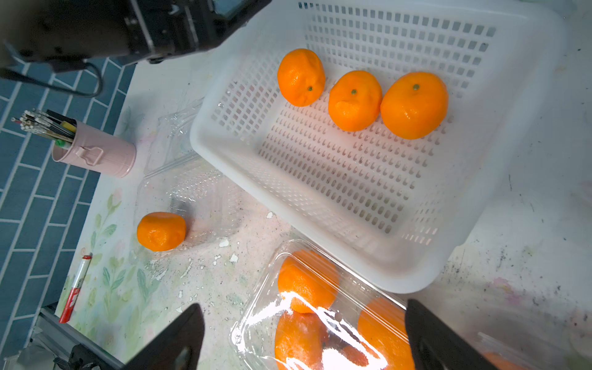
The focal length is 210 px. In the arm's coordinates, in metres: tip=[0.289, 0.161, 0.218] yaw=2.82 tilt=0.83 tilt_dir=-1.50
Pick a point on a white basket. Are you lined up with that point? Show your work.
White basket: pixel (387, 198)
Where the gripper would land if it went straight down: (359, 275)
Offset right in the picture: about 0.045 m
Offset up in the picture: about 0.096 m
Picture right, in the arm's axes = (cos(yaw), sin(yaw)) = (cos(2.82), sin(2.82)) = (-0.949, 0.316)
Picture up, in the arm's axes = (-sin(yaw), cos(yaw)) = (-0.316, -0.949)
Move = offset right * picture right + offset up * picture up = 0.045 * (-0.949, 0.316) + 0.096 * (-0.316, -0.949) = (-0.073, -0.077) m
Target = tip + move = (0.289, 0.161) + (-0.073, -0.077) = (0.216, 0.084) m
Distance to move = sqrt((-0.073)^2 + (-0.077)^2) = 0.106 m
Lined up (within 0.02 m)? 0.106 >= 0.02, so no
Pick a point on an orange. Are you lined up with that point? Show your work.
Orange: pixel (301, 72)
Where the gripper would land if it went straight down: (359, 275)
Offset right in the picture: about -0.054 m
Offset up in the picture: about 0.264 m
Picture right, in the arm's axes = (cos(yaw), sin(yaw)) = (cos(2.82), sin(2.82)) = (-0.949, 0.316)
Picture up, in the arm's axes = (-sin(yaw), cos(yaw)) = (-0.316, -0.949)
Move = offset right * picture right + offset up * picture up = -0.054 * (-0.949, 0.316) + 0.264 * (-0.316, -0.949) = (-0.032, -0.268) m
Target = tip + move = (0.289, 0.161) + (-0.032, -0.268) = (0.257, -0.107) m
Distance to move = sqrt((-0.032)^2 + (-0.268)^2) = 0.270 m
Lined up (within 0.02 m)? 0.270 >= 0.02, so no
